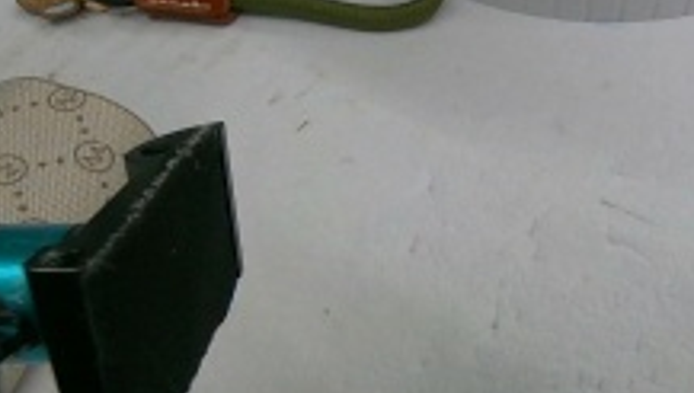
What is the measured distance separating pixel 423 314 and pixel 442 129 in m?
0.057

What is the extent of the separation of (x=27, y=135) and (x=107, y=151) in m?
0.017

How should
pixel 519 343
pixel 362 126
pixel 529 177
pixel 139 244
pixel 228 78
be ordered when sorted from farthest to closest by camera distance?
pixel 228 78 > pixel 362 126 > pixel 529 177 > pixel 519 343 > pixel 139 244

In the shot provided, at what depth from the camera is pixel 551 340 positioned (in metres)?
0.143

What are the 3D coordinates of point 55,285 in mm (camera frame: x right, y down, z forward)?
(-29, 9, 73)

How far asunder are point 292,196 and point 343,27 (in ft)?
0.226

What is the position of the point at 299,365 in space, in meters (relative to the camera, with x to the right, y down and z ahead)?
(-0.010, 0.036, 0.150)

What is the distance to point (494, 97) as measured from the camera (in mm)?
193

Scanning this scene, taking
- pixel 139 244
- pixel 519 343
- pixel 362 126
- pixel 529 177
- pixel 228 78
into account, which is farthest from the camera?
pixel 228 78

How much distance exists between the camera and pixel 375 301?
0.513 ft

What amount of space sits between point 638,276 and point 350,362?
0.219 ft

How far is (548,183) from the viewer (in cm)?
17.0

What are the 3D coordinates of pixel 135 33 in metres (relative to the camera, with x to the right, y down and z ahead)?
(-0.067, -0.053, 0.234)

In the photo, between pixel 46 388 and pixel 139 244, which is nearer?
pixel 139 244

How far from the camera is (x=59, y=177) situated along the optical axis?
0.166m

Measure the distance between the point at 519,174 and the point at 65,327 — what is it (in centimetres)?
12.4

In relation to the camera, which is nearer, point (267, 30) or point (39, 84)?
point (39, 84)

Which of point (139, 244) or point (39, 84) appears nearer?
point (139, 244)

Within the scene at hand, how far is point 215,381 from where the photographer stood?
15.1 centimetres

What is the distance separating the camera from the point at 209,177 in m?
0.102

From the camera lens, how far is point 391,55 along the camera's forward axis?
0.690 ft

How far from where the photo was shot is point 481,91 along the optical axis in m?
0.195

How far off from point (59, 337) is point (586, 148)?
139 millimetres
